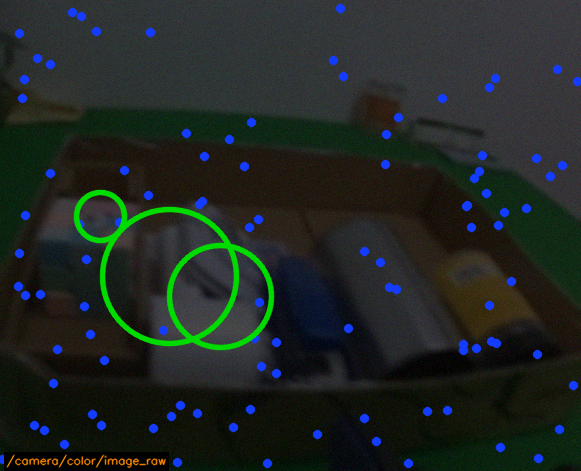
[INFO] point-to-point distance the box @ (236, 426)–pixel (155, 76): 82.1 centimetres
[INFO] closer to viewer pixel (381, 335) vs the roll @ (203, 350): the roll @ (203, 350)
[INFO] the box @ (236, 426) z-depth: 26.4 centimetres
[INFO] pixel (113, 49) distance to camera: 88.0 centimetres
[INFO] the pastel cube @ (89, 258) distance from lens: 28.3 centimetres
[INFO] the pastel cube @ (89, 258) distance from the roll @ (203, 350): 9.6 centimetres
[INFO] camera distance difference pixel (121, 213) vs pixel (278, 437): 4.2 centimetres
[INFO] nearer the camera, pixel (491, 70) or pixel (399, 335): pixel (399, 335)
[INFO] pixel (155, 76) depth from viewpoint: 92.8 centimetres
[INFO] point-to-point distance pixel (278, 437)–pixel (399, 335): 9.4 centimetres
